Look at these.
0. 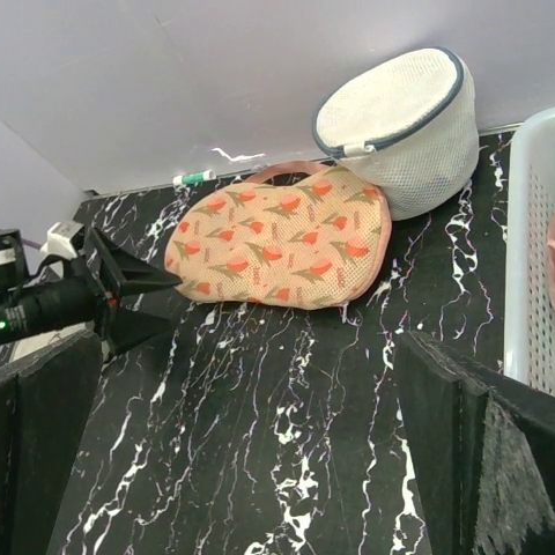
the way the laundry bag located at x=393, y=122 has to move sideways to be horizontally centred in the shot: left.
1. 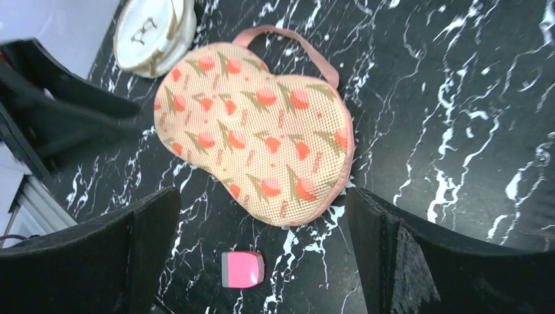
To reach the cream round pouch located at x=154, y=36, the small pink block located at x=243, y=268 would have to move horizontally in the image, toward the left.
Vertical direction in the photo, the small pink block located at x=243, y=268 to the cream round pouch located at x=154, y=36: up.
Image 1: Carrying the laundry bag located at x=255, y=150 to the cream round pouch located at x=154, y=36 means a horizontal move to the left in the frame.
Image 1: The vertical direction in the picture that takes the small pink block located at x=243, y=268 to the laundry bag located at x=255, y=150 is up.
